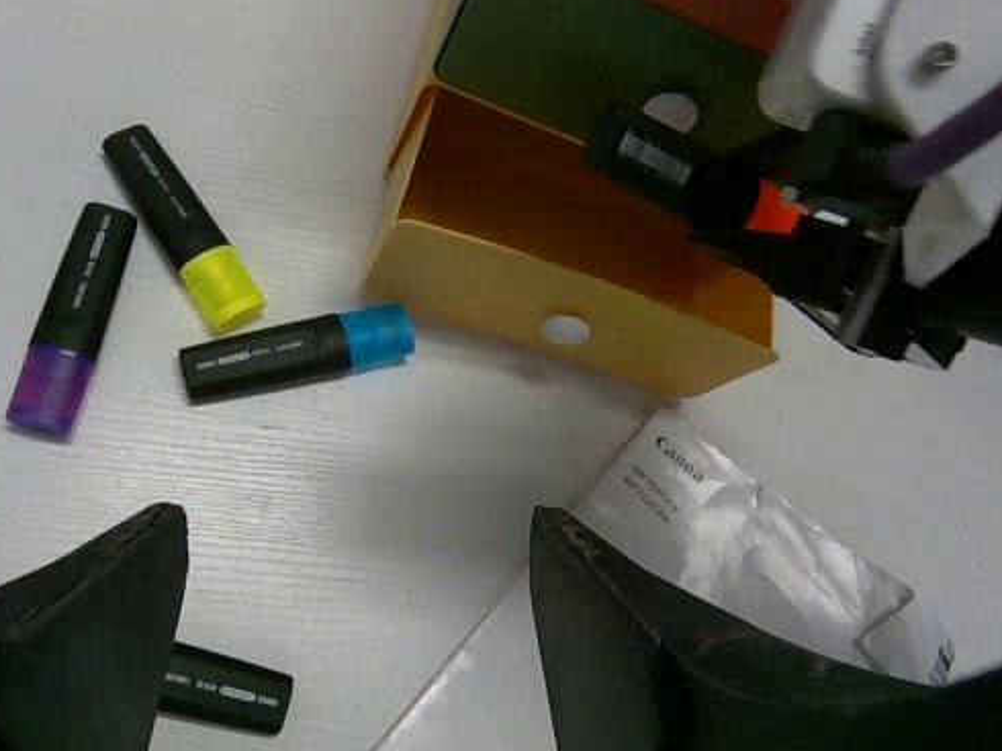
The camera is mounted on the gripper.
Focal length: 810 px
[request] From this photo, how wide is the yellow-capped marker at (228,297)? Tell me briefly.
[reply] Roughly 24 millimeters.
[request] width of the blue-capped marker at (332,344)? Tell me briefly.
[reply] Probably around 25 millimeters.
[request] Check the length of the yellow-capped marker at (228,297). Tell me briefly.
[reply] close to 105 millimeters
[request] Can you estimate how long the blue-capped marker at (332,344) is? Tell me briefly.
[reply] Best guess, 104 millimeters.
